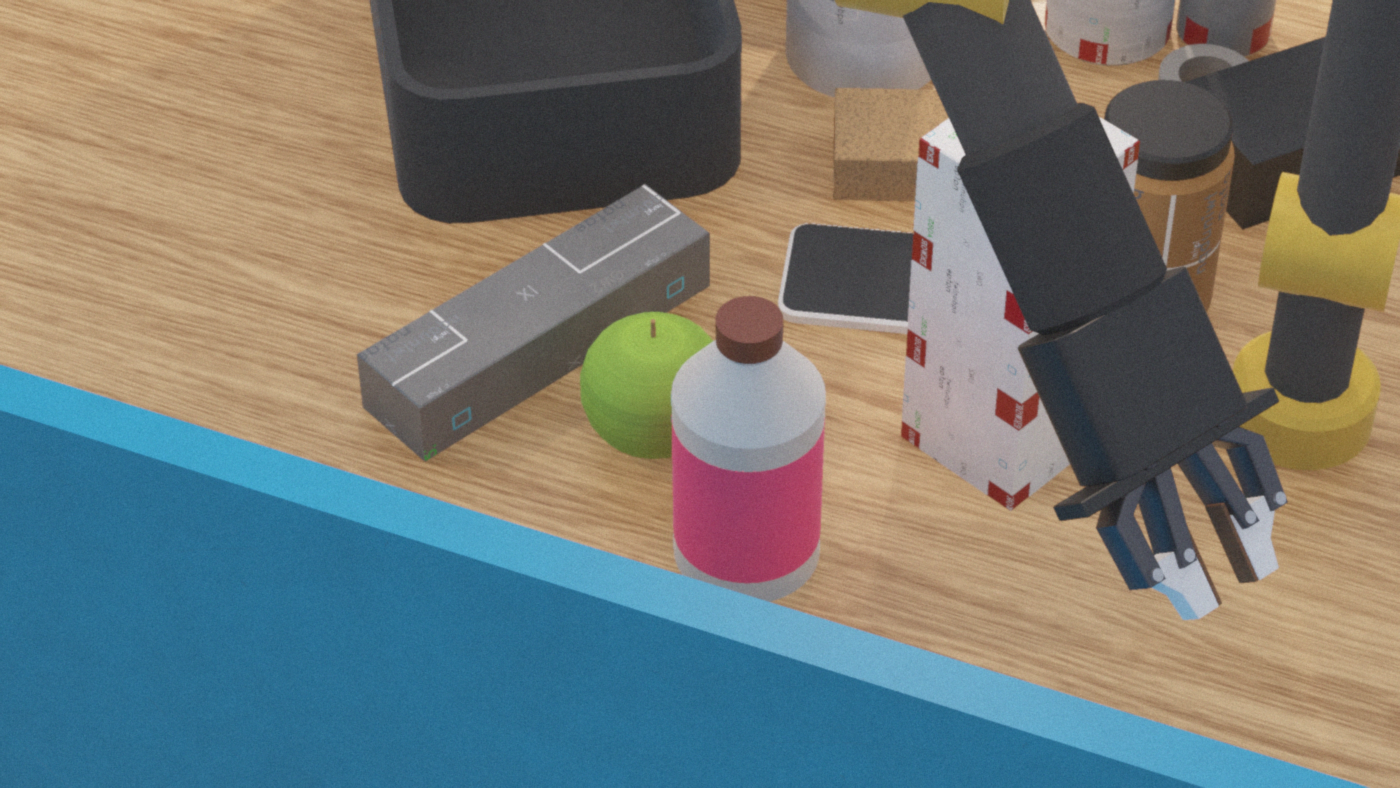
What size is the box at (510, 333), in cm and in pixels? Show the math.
True size ≈ 19.2 cm
Opposite edges: (375, 417), (693, 221)
Size in pixels = √((693 − 375)² + (417 − 221)²) = 374 px
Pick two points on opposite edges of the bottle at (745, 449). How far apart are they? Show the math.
True size ≈ 6.8 cm
Opposite edges: (672, 449), (823, 449)
Size in pixels = 823 − 672 = 151 px
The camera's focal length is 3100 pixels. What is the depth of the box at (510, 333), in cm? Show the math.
Depth = focal length × true size ÷ size in pixels = 3100 × 19.2 ÷ 374 = 159.1 cm
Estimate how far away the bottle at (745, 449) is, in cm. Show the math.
Depth = focal length × true size ÷ size in pixels = 3100 × 6.8 ÷ 151 = 139.6 cm
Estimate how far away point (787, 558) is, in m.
1.430
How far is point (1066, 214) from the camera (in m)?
1.028
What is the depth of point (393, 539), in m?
1.070
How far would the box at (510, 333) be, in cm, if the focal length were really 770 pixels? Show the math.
Depth = focal length × true size ÷ size in pixels = 770 × 19.2 ÷ 374 = 39.5 cm
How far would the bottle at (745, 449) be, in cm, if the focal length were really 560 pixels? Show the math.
Depth = focal length × true size ÷ size in pixels = 560 × 6.8 ÷ 151 = 25.2 cm
